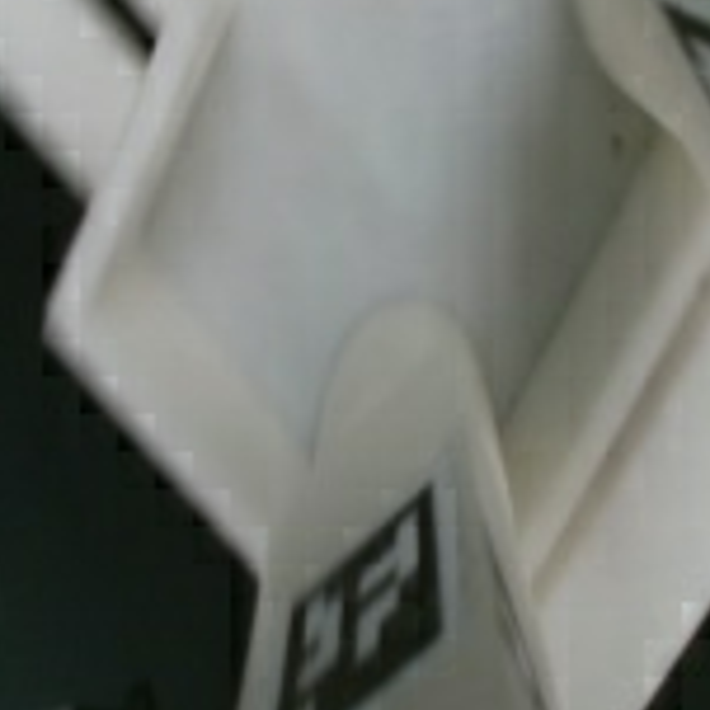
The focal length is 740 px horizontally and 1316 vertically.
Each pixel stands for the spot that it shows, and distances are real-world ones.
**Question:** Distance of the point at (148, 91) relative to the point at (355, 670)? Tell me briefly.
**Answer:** Estimated: 2.1 inches.

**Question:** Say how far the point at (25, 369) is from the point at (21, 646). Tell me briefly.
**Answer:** 1.3 inches or so.

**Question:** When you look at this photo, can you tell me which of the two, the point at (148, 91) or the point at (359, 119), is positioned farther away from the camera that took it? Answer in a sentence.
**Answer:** My answer is the point at (359, 119).

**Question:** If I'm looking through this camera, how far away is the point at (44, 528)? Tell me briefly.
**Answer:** Depth: 5.8 inches.

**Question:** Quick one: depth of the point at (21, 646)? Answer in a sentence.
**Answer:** I'd say 6.0 inches.

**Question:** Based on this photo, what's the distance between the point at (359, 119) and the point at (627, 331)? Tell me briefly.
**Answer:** Roughly 1.9 inches in a straight line.

